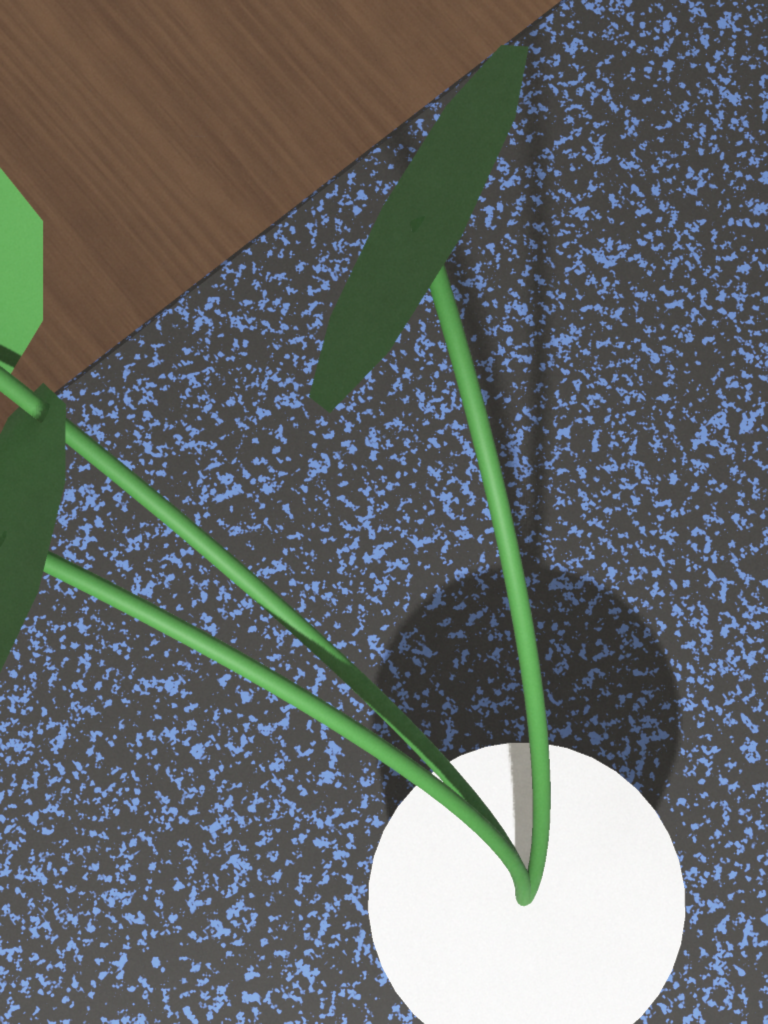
**Question:** So how far away from us is the spot at pixel (380, 843) in this picture? I need it in millimetres. Roughly is fine. Say it as you would aloud.
**Answer:** five hundred seventy-two millimetres

**Question:** Estimate how far from the lens the spot at pixel (462, 845) is. I need it in millimetres. Roughly is fine. Say it as you would aloud.
**Answer:** five hundred seventy-three millimetres

**Question:** Is the camera closer to the spot at pixel (360, 679) than to the spot at pixel (762, 606)?
**Answer:** yes

**Question:** How far into the scene is the spot at pixel (506, 92), counting from the camera? I need it in millimetres. Roughly is fine. Say it as you would aloud.
**Answer:** four hundred fourteen millimetres

